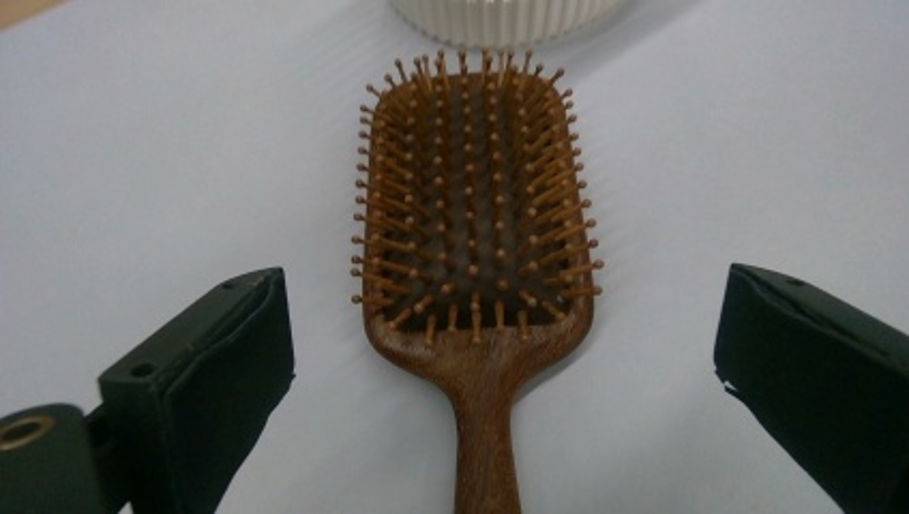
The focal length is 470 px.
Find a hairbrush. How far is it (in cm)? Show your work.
Position in the image: (474, 268)
Opposite edges: (363, 282), (592, 282)
Apparent span = 592 - 363 = 229 px
True span ≈ 8.0 cm
Distance = focal length * true span / apparent span = 470 * 8.0 / 229 = 16.4 cm
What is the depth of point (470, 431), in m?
0.148
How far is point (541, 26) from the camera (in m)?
0.216
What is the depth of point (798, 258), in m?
0.176
